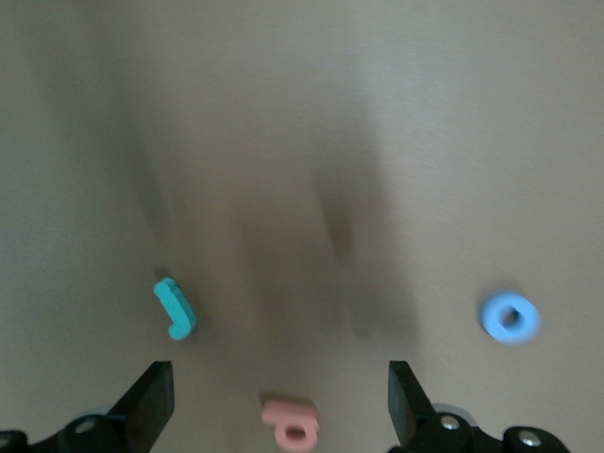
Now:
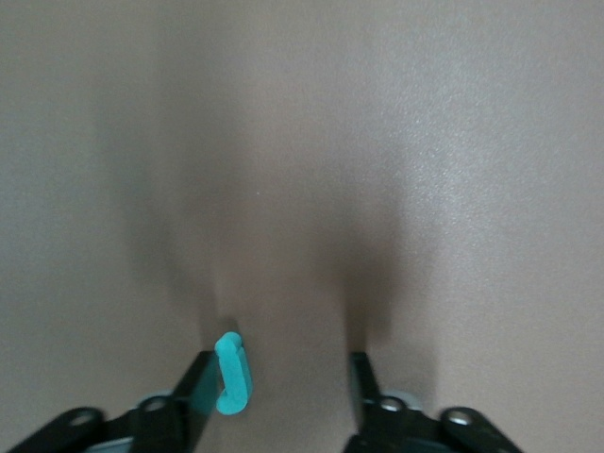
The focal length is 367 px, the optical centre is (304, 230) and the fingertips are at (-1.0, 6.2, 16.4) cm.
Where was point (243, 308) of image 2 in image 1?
[171, 256]
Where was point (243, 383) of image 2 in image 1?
[185, 314]
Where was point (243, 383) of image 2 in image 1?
[184, 314]
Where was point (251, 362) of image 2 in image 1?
[188, 296]
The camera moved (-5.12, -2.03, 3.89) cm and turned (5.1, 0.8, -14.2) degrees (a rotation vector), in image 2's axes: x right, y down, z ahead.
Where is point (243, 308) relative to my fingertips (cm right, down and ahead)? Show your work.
In image 1: (171, 256)
Lens distortion: small
Corrected for the turn = (171, 256) rotated by (-5.1, -0.8, 14.2) degrees = (158, 254)
Parallax in x = 158 - 243 = -85 px
Pixels from centre = 158 - 304 = -146 px
Depth = (focal length * move right - pixels from centre * move ahead) / parallax = (367 * (-5.12) - (-146) * 3.89) / (-85) = (-1879.04 - (-567.94)) / (-85) = -1311.1 / (-85) = 15.4 cm
Right of the camera = (x - centre x) * depth / focal length = (243 - 304) * 15.4 / 367 = -2.6 cm
Down from the camera = (y - centre y) * depth / focal length = (308 - 230) * 15.4 / 367 = 3.3 cm
Offset = (right, down, depth) - fingertips = (-2.6, 3.3, 15.4) - (-1.0, 6.2, 16.4) = (-1.6, -2.9, -1.0) cm
Would the fingertips close on that exact spot? no
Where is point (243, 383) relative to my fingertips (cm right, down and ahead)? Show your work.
In image 1: (185, 314)
Lens distortion: small
Corrected for the turn = (185, 314) rotated by (-5.1, -0.8, 14.2) degrees = (155, 316)
Parallax in x = 155 - 243 = -88 px
Pixels from centre = 155 - 304 = -149 px
Depth = (focal length * move right - pixels from centre * move ahead) / parallax = (367 * (-5.12) - (-149) * 3.89) / (-88) = (-1879.04 - (-579.61)) / (-88) = -1299.43 / (-88) = 14.8 cm
Right of the camera = (x - centre x) * depth / focal length = (243 - 304) * 14.8 / 367 = -2.5 cm
Down from the camera = (y - centre y) * depth / focal length = (383 - 230) * 14.8 / 367 = 6.2 cm
Offset = (right, down, depth) - fingertips = (-2.5, 6.2, 14.8) - (-1.0, 6.2, 16.4) = (-1.5, 0.0, -1.6) cm
Would the fingertips close on that exact spot? yes
